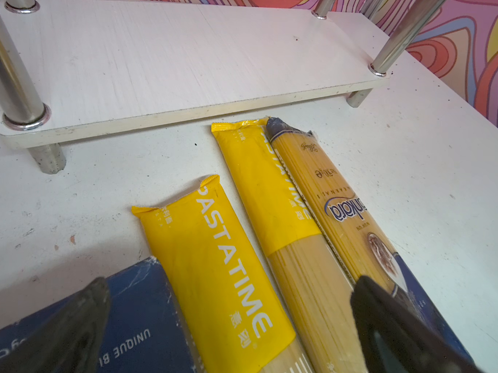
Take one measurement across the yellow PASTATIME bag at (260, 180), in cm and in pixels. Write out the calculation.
Real span ≈ 5.9 cm
Edges: (238, 191), (285, 170)
Apparent span = √((285 - 238)² + (191 - 170)²) = 51 px
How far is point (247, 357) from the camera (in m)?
0.173
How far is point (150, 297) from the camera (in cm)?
13.8
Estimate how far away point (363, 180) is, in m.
0.340
